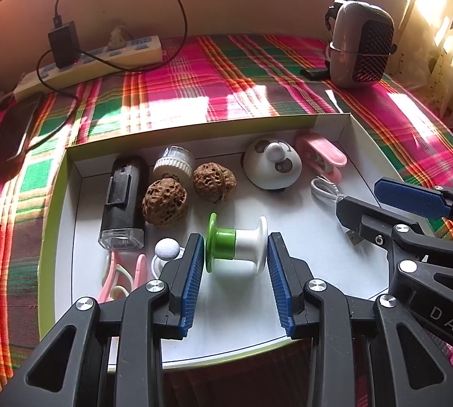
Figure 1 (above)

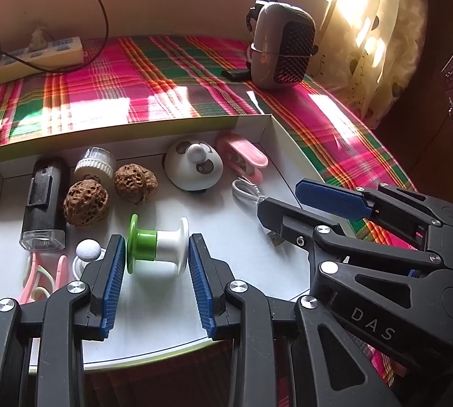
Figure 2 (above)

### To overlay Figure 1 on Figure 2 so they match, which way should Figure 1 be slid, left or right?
Left.

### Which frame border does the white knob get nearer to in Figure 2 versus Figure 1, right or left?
Left.

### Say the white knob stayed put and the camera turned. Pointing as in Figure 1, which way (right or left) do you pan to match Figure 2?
Right.

